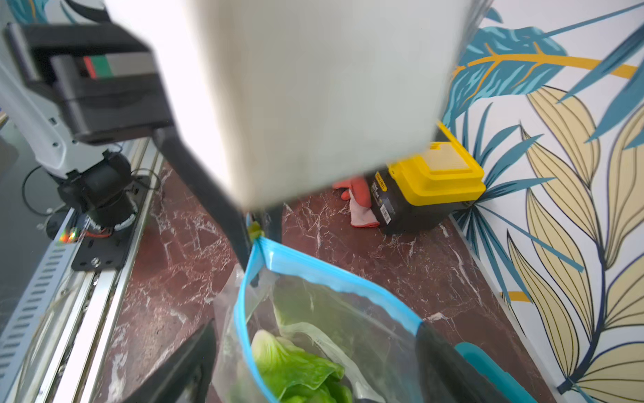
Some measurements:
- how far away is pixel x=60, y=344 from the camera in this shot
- approximately 31.3cm
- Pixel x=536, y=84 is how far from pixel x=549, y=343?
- approximately 46.7cm
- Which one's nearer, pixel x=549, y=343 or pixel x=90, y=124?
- pixel x=90, y=124
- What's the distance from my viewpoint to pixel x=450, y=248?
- approximately 57.1cm
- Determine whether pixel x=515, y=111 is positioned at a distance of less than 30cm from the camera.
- nope
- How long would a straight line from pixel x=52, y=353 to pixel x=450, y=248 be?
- approximately 73.0cm
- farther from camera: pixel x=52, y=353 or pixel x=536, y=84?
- pixel x=536, y=84
